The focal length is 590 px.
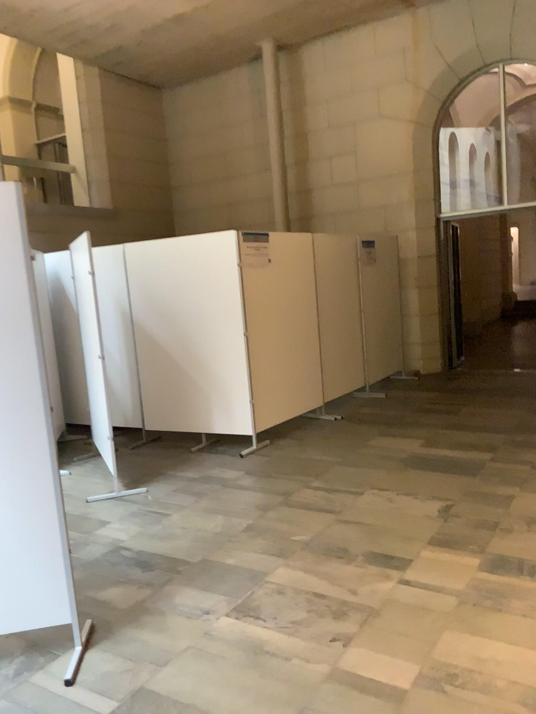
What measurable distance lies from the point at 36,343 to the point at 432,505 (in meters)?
2.57

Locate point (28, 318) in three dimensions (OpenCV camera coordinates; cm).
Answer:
(-95, -15, 233)

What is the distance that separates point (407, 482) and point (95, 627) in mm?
2308

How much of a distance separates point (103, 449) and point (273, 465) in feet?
4.45

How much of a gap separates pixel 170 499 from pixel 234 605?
1.56 metres

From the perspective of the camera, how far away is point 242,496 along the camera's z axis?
4145 mm

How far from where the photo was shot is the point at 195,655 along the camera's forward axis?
7.84 feet

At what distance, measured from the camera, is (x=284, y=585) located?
2871 mm

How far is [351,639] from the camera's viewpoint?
7.93 feet

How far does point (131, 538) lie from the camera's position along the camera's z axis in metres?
3.57

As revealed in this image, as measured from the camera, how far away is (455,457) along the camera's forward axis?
4.55 meters

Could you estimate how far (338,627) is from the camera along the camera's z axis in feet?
8.20

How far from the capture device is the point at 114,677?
2301 millimetres

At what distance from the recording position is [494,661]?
223cm

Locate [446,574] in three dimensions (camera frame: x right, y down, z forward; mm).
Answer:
(856, 1060, 2863)

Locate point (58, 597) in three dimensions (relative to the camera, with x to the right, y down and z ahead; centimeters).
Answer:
(-88, 101, 248)
